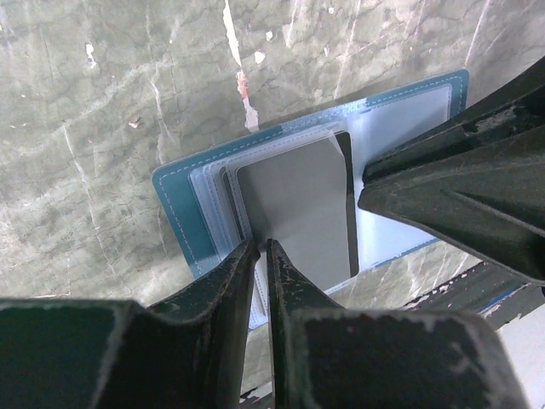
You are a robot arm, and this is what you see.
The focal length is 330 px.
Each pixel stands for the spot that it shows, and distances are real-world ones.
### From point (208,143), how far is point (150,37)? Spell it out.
Four centimetres.

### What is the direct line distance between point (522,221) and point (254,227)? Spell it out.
Ten centimetres.

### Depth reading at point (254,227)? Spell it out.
Fifteen centimetres.

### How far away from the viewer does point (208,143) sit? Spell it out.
Fourteen centimetres.

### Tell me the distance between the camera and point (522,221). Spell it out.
Twelve centimetres.

